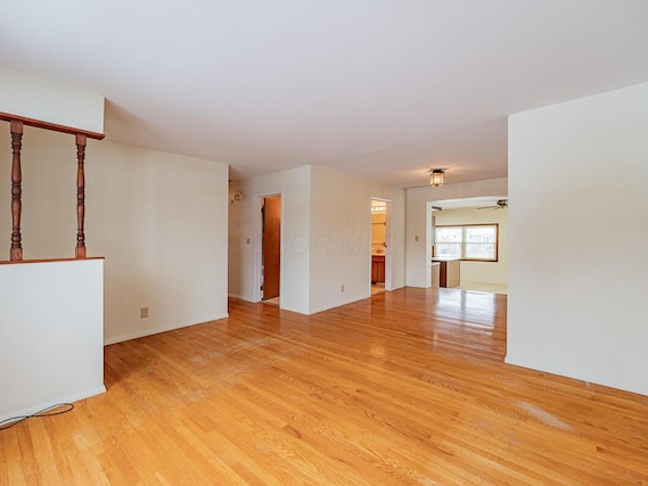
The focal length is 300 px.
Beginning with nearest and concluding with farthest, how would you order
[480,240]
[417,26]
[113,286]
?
[417,26]
[113,286]
[480,240]

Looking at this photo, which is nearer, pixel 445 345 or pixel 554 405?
pixel 554 405

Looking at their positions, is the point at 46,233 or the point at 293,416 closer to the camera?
the point at 293,416

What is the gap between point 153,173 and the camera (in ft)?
12.3

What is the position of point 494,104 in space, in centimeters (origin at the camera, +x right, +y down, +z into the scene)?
(147, -120, 256)

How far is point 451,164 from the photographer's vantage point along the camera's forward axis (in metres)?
4.61

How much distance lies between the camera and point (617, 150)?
2404 mm

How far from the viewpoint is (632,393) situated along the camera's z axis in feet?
7.63

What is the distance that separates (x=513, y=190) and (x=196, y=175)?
3.90m

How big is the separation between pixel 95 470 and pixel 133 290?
7.96ft

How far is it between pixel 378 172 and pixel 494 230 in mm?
5945

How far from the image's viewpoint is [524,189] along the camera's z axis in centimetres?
280

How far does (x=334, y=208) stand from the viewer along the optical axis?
203 inches

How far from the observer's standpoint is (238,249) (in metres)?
5.79

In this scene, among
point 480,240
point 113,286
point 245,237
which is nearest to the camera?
point 113,286

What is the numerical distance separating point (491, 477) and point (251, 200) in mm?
5057

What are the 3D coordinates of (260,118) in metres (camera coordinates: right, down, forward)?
(-0.62, -1.20, 2.85)

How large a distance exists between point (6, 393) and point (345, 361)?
2538 mm

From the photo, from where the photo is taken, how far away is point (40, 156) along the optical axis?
2827 millimetres

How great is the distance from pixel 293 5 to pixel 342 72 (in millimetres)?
649

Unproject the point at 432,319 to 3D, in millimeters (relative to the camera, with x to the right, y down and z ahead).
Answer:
(1613, 1139, 4428)

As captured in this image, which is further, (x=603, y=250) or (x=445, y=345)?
(x=445, y=345)

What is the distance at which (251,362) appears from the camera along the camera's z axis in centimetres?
288
